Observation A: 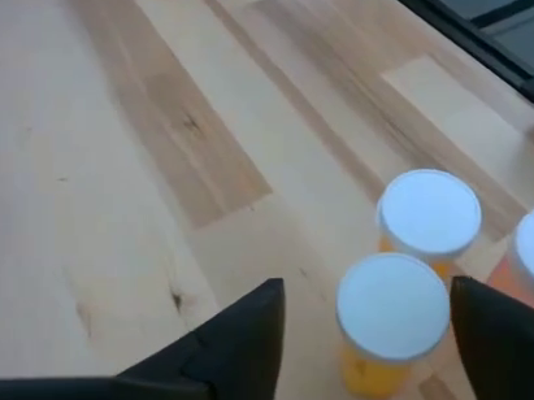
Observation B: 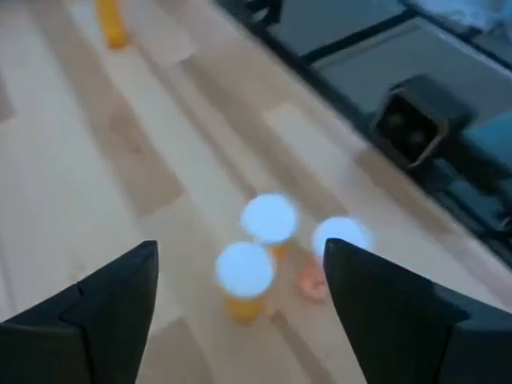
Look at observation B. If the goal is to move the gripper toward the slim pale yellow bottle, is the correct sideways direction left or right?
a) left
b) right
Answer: a)
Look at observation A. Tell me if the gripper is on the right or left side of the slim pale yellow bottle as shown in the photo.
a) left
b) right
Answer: a)
